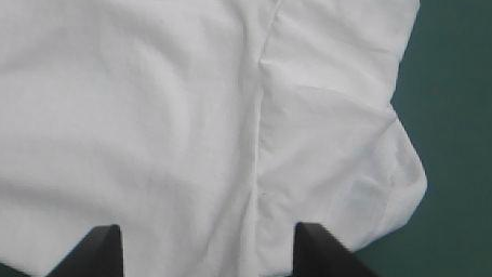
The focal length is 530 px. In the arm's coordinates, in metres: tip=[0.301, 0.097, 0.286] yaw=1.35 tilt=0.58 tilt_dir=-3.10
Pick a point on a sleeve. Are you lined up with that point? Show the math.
Sleeve: pixel (340, 168)
Where the gripper would land: (250, 243)
Error right in the picture: about 0.052 m
Error up in the picture: about 0.043 m
Picture right, in the arm's axes = (cos(yaw), sin(yaw)) = (cos(1.35), sin(1.35)) = (0.219, 0.976)
Picture up, in the arm's axes = (-sin(yaw), cos(yaw)) = (-0.976, 0.219)
Move = error right * picture right + error up * picture up = 0.052 * (0.219, 0.976) + 0.043 * (-0.976, 0.219) = (-0.031, 0.060) m
Goal = tip + move = (0.301, 0.097) + (-0.031, 0.060) = (0.270, 0.157) m
Distance to move = sqrt((-0.031)^2 + 0.060^2) = 0.068 m
Lined up (within 0.02 m)? 0.068 >= 0.02, so no
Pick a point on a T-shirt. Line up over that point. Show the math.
T-shirt: pixel (164, 63)
Where the gripper would land: (250, 243)
Error right in the picture: about -0.053 m
Error up in the picture: about 0.110 m
Picture right, in the arm's axes = (cos(yaw), sin(yaw)) = (cos(1.35), sin(1.35)) = (0.219, 0.976)
Picture up, in the arm's axes = (-sin(yaw), cos(yaw)) = (-0.976, 0.219)
Move = error right * picture right + error up * picture up = -0.053 * (0.219, 0.976) + 0.110 * (-0.976, 0.219) = (-0.119, -0.028) m
Goal = tip + move = (0.301, 0.097) + (-0.119, -0.028) = (0.182, 0.069) m
Distance to move = sqrt((-0.119)^2 + (-0.028)^2) = 0.122 m
Lined up before moving (within 0.02 m)? 0.122 >= 0.02, so no
